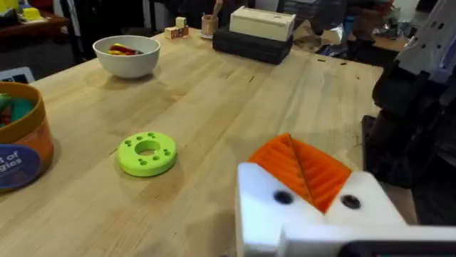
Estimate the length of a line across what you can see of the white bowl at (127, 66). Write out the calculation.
Actual size ≈ 13.2 cm
Edge pixels: (97, 56), (158, 56)
Size in pixels = 158 - 97 = 61 px
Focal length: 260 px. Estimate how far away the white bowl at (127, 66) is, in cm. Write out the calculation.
Depth = focal length · actual size / size in pixels = 260 · 13.2 / 61 = 56.3 cm
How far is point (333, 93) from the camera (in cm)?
66.5
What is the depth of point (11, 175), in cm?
32.4
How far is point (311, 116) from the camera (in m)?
0.559
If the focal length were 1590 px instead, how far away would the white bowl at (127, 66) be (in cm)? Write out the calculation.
Depth = focal length · actual size / size in pixels = 1590 · 13.2 / 61 = 344.1 cm
